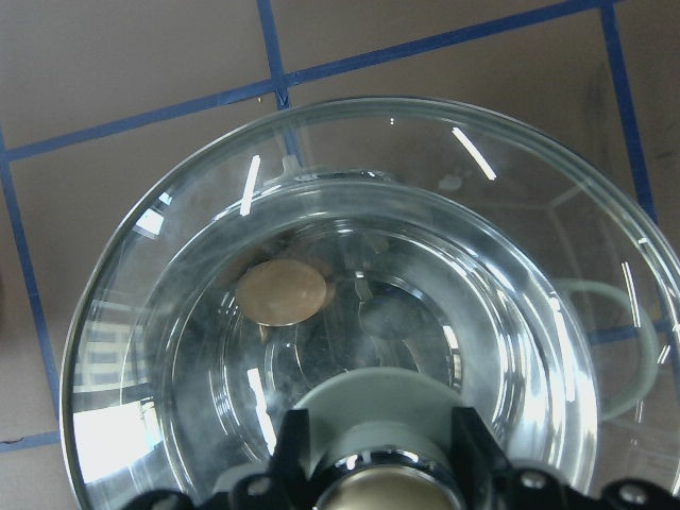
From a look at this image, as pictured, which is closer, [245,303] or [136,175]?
[245,303]

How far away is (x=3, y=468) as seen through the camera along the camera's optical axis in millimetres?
418

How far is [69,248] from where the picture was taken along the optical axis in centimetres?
40.2

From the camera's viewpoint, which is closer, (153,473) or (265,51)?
(153,473)

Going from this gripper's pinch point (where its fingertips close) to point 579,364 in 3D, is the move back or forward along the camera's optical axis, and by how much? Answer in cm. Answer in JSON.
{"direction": "forward", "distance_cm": 7.1}

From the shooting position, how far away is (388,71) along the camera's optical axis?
36.7 centimetres

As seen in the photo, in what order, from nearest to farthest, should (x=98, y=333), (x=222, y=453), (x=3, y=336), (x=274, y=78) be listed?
(x=98, y=333)
(x=222, y=453)
(x=274, y=78)
(x=3, y=336)

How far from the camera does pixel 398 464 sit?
0.448 ft

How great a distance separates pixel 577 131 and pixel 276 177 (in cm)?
23.7

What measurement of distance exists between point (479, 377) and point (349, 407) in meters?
0.137

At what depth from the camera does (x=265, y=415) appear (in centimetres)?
28.3

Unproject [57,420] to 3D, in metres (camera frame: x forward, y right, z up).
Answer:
(0.411, -0.242, -0.142)

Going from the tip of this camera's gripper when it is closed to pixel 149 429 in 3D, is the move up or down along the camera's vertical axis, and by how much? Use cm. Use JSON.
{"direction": "down", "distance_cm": 2.6}

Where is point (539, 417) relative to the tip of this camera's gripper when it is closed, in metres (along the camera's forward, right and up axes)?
(0.087, 0.086, -0.023)

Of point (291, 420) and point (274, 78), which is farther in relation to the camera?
point (274, 78)

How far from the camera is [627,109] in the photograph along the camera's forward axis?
348 millimetres

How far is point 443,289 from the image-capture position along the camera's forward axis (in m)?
0.279

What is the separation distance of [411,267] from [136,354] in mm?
150

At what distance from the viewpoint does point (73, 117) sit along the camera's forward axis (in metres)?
0.397

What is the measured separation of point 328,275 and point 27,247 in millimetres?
282

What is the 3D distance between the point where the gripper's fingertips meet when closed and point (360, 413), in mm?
9

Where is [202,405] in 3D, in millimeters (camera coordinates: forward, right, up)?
(262, -77, -82)

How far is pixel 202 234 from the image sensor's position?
23.8cm

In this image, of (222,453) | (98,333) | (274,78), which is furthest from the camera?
(274,78)

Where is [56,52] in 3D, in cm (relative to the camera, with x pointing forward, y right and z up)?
(39.6, -23.5, 16.2)

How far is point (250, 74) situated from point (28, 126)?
0.192 m

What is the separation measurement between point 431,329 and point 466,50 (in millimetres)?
208
